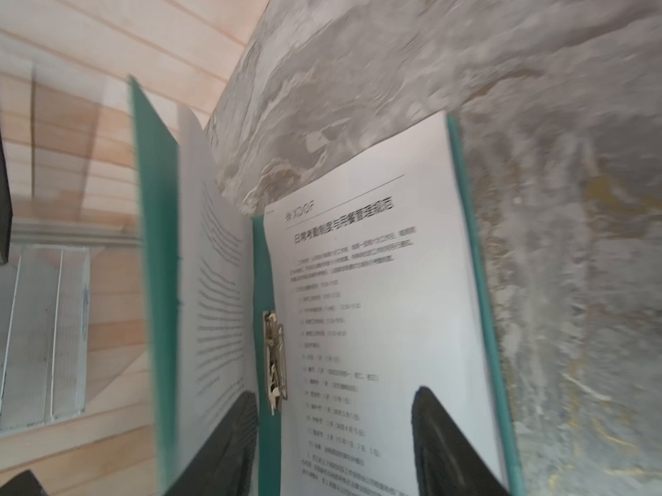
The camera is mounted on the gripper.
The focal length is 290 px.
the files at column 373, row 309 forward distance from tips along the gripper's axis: 112 mm
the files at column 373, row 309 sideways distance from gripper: 36 mm to the right
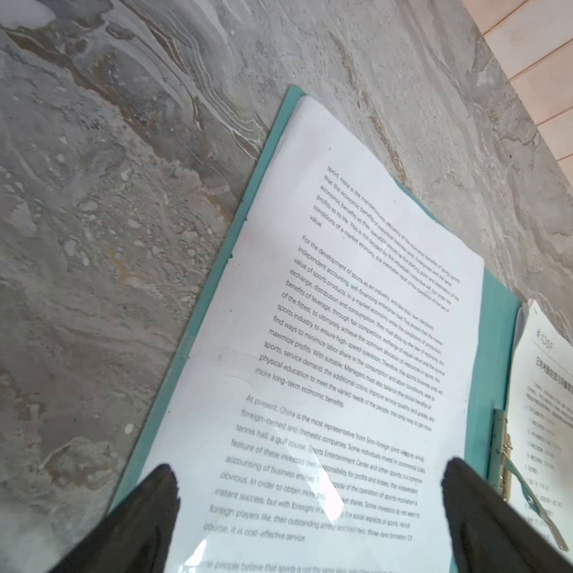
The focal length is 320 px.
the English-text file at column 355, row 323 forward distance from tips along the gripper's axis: 105 mm
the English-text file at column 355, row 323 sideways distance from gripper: 30 mm to the right
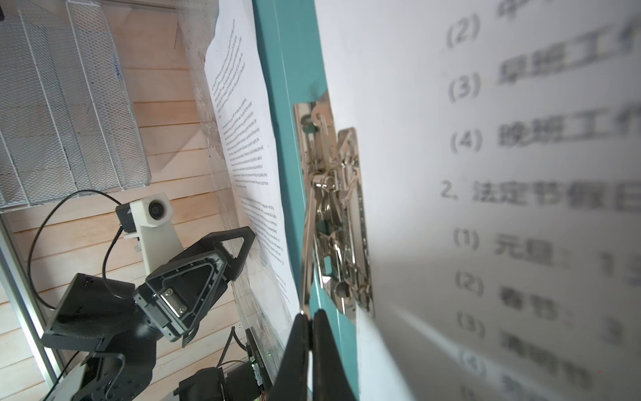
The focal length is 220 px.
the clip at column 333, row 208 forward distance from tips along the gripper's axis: 18 mm
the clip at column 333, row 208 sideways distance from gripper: 13 mm to the right
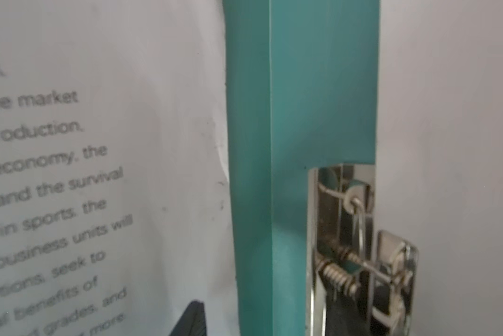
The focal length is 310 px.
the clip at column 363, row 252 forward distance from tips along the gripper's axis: 8 mm
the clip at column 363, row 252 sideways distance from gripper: 32 mm to the right
